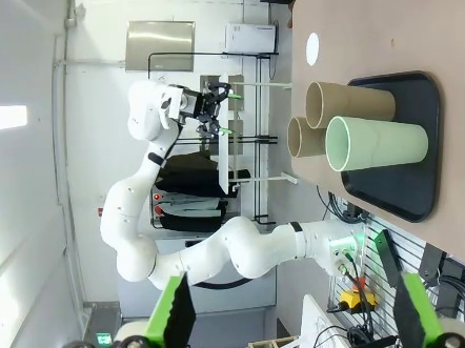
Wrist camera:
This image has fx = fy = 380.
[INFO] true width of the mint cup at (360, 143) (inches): 2.8
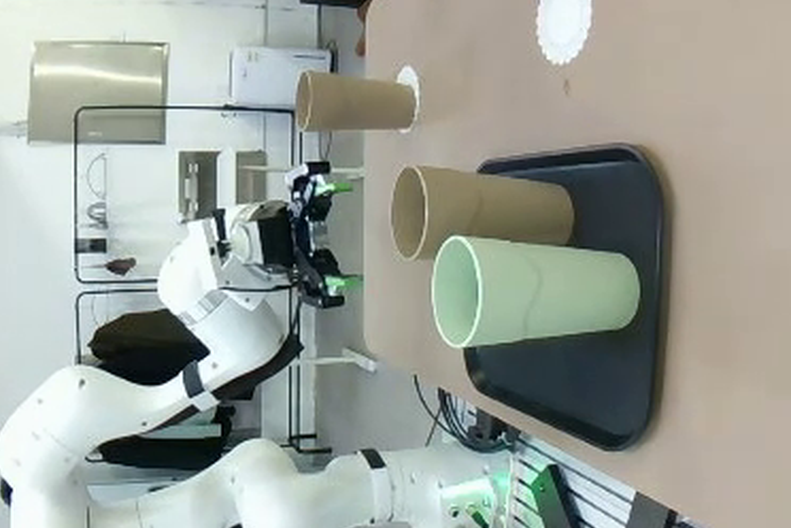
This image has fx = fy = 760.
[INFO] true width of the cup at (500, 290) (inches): 2.8
